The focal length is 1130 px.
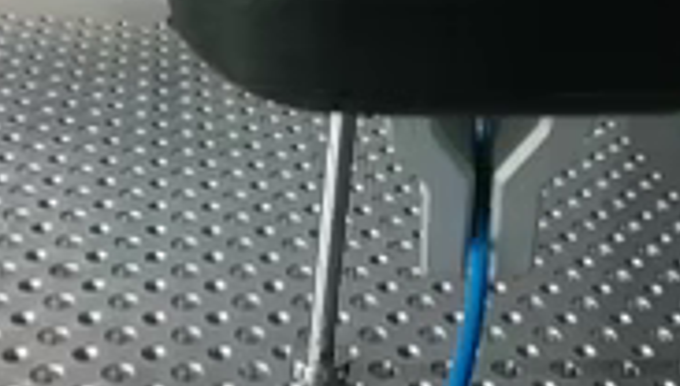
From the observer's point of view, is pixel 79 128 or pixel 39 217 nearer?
pixel 39 217

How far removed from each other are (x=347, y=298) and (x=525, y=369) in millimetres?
67

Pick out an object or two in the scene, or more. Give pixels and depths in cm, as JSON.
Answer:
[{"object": "post", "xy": [328, 243], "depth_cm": 32.2}]

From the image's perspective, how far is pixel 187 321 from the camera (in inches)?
14.40

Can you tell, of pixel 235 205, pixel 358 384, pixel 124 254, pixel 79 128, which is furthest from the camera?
pixel 79 128

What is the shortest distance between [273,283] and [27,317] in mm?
82

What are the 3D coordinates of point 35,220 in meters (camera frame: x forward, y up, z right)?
(0.417, -0.010, -0.111)

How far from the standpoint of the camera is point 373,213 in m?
0.445

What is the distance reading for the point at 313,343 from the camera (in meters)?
0.337

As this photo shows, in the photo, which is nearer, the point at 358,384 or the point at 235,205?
the point at 358,384

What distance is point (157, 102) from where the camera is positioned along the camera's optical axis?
0.532 m

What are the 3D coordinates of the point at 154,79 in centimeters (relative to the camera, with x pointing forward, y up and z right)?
(55.5, 5.5, -9.0)

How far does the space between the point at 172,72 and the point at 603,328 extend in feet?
0.902

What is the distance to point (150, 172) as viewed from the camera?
46.2 cm

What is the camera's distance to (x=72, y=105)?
0.517 meters

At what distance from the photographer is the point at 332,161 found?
311mm

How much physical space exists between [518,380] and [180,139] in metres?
0.209

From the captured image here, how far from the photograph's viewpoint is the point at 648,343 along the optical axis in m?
0.377
